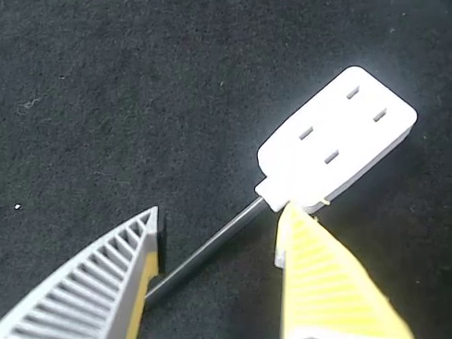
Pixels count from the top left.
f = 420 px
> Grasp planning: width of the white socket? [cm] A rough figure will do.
3 cm.
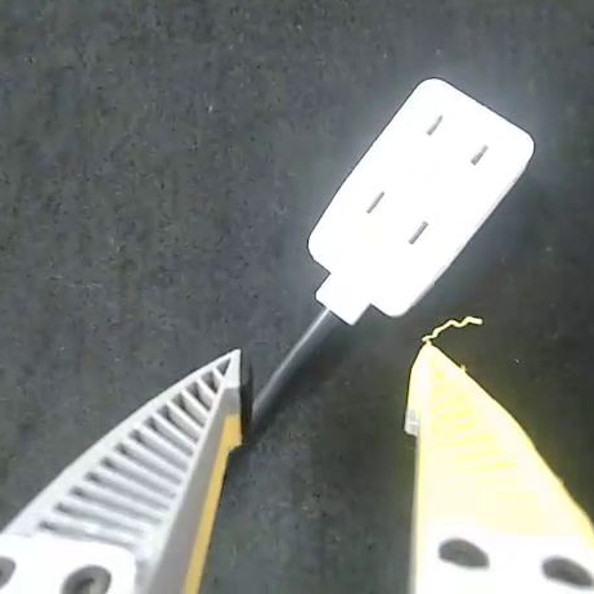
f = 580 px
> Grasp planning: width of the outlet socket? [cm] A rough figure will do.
3 cm.
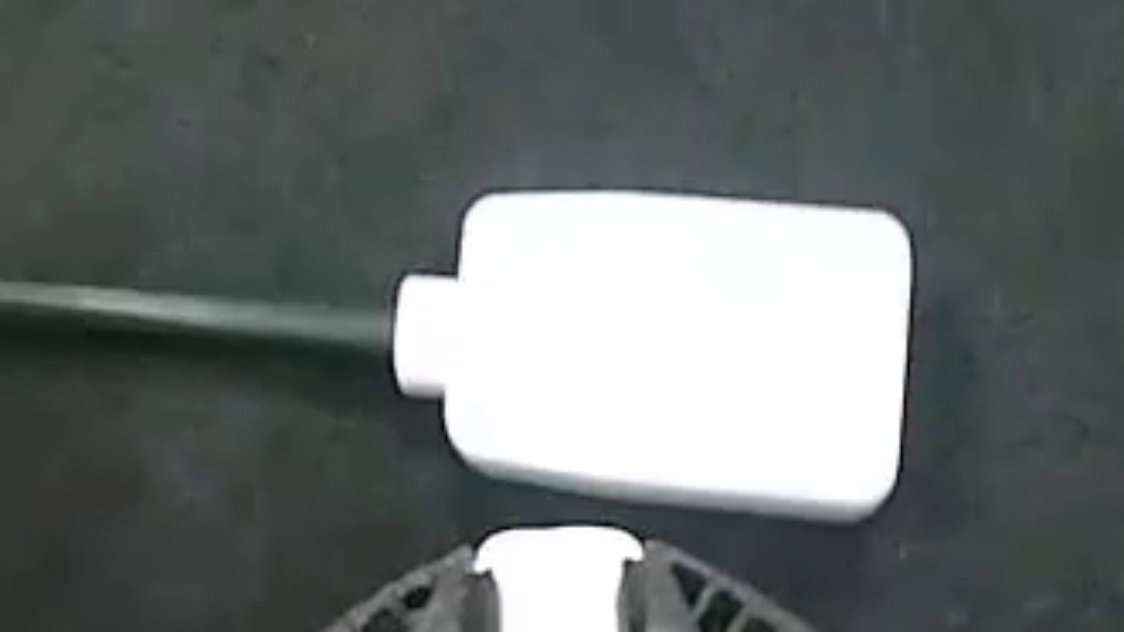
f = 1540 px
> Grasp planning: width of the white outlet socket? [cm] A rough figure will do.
3 cm.
